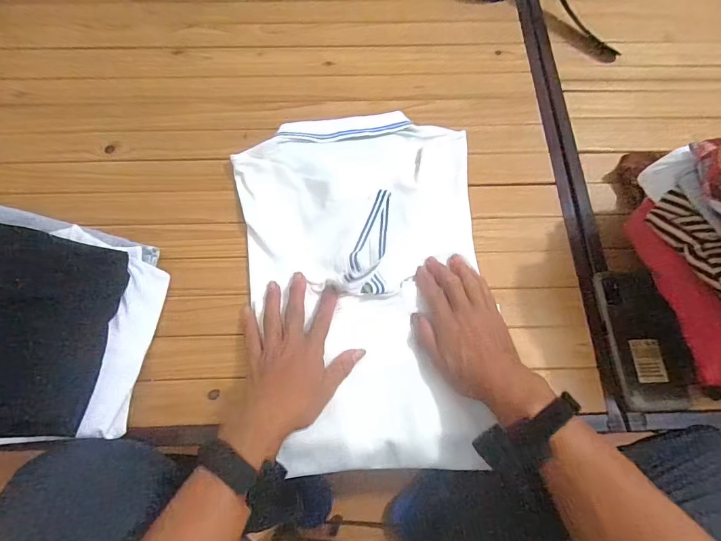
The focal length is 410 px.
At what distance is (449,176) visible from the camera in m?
0.543

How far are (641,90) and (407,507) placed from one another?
2.524 ft

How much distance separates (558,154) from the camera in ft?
1.878

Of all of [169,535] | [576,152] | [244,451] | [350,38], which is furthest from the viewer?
[350,38]

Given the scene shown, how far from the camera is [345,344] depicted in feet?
1.531

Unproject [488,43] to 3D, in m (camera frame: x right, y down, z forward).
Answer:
(0.205, -0.362, 0.648)

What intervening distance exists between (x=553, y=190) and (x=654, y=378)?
25.9cm

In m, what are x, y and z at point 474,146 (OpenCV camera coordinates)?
(0.166, -0.180, 0.591)

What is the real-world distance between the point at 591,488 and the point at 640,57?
2.059 ft

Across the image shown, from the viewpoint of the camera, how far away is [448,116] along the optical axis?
0.609 m

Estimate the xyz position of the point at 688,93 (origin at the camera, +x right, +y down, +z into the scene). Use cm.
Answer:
(49.5, -26.6, 61.2)

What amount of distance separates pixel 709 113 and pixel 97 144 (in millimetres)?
905

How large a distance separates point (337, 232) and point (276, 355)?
0.557ft

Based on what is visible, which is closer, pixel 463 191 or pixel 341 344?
pixel 341 344

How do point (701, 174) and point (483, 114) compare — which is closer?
point (701, 174)

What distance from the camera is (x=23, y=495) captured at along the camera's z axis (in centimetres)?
37.1

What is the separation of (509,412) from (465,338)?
0.085 metres

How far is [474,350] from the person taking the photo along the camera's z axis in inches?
16.58

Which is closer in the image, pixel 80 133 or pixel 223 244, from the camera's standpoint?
pixel 223 244

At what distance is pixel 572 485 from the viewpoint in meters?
0.333

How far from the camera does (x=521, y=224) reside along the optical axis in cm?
54.3

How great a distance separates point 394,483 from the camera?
0.713 m

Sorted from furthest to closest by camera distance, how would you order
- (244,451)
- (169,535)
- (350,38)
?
(350,38)
(244,451)
(169,535)
